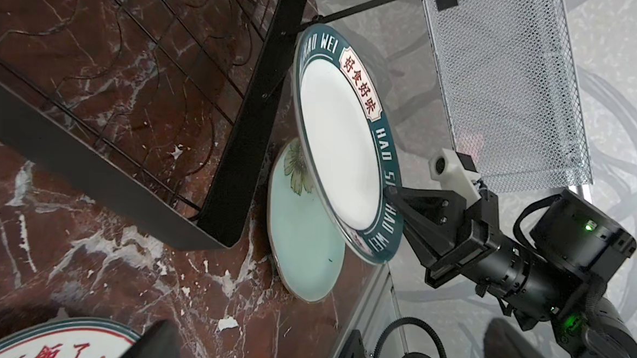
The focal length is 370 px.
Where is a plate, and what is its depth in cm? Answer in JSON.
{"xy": [341, 119], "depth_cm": 35.9}
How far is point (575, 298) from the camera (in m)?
0.36
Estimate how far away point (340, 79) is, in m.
0.37
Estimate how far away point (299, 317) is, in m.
0.46
